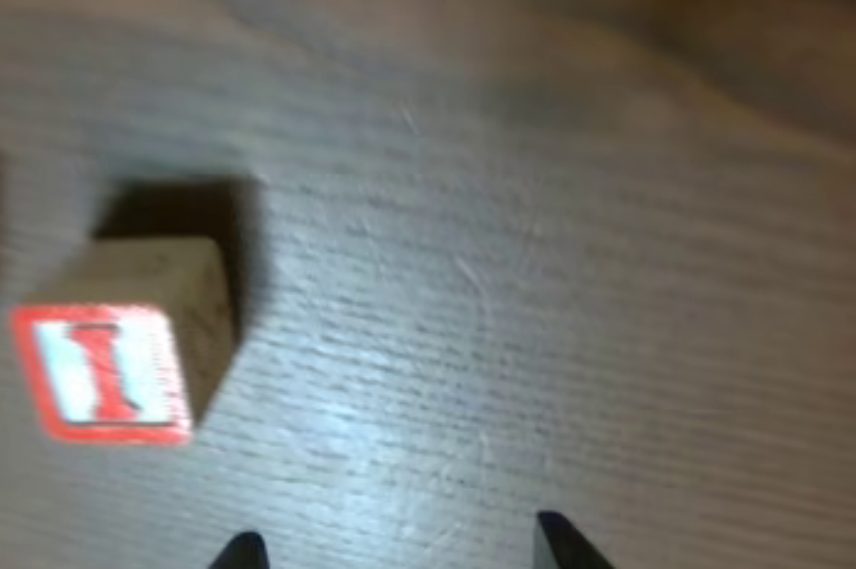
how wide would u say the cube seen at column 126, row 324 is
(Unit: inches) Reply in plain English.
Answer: 1.6 inches, roughly.
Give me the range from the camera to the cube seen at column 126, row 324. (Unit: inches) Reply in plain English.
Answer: That's 5.4 inches.
